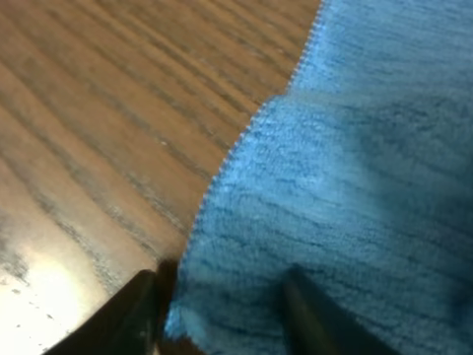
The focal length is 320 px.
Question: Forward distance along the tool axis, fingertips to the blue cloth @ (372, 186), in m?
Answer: About 0.022 m, forward only.

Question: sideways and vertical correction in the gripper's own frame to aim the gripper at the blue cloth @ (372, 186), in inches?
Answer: You'd move 2.0 in to the right and 1.0 in up.

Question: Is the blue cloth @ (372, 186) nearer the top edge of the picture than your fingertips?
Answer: Yes.

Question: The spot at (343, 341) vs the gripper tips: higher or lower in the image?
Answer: The spot at (343, 341) is lower in the image.

